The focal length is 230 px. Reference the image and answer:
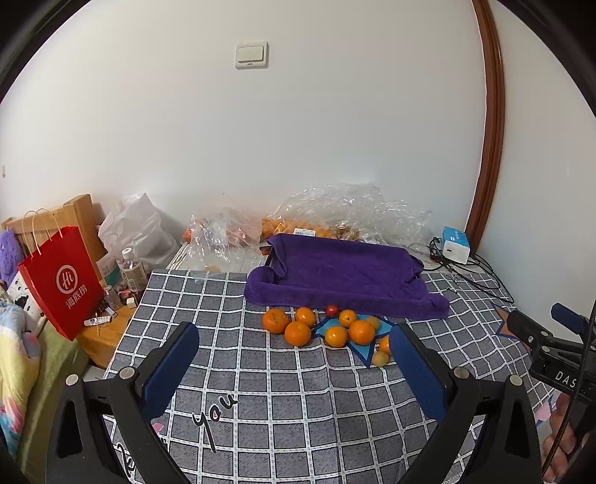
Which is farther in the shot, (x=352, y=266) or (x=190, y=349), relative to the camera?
(x=352, y=266)

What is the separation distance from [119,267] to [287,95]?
0.751 metres

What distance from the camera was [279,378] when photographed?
0.905ft

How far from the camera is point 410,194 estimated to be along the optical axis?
63.5 centimetres

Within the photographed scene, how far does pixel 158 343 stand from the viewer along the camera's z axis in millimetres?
294

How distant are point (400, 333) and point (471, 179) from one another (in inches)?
32.08

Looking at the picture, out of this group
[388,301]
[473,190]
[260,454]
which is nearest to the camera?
[260,454]

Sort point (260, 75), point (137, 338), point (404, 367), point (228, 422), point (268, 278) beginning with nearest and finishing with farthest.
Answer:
1. point (404, 367)
2. point (228, 422)
3. point (137, 338)
4. point (268, 278)
5. point (260, 75)

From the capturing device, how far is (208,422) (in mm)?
209

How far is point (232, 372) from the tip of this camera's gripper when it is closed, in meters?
0.207

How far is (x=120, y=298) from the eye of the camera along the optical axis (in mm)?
577

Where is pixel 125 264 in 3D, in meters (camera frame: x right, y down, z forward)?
(-0.427, 0.016, 0.466)

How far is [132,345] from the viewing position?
0.277 metres

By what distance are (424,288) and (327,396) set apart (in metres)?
0.289

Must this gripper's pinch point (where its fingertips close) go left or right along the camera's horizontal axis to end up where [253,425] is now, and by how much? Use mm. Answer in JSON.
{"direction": "left", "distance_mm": 48}

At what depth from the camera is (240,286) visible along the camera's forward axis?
1.415 ft

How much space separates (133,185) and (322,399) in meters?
0.799

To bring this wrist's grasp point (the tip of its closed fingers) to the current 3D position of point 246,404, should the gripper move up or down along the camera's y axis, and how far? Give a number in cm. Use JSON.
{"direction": "down", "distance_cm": 14.5}

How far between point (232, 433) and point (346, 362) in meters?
0.187

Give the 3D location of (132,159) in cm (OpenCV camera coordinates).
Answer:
(-53.2, -32.4, 56.0)

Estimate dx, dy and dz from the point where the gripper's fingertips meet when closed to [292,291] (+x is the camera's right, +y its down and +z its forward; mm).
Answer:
(-4, 22, 254)

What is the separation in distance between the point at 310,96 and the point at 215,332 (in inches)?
23.46

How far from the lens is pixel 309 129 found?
54.7 centimetres

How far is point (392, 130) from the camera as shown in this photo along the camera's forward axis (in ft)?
1.768

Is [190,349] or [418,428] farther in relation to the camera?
[418,428]

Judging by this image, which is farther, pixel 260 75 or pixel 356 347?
pixel 260 75

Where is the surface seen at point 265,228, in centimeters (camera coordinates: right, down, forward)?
(-7.9, -7.9, 60.6)
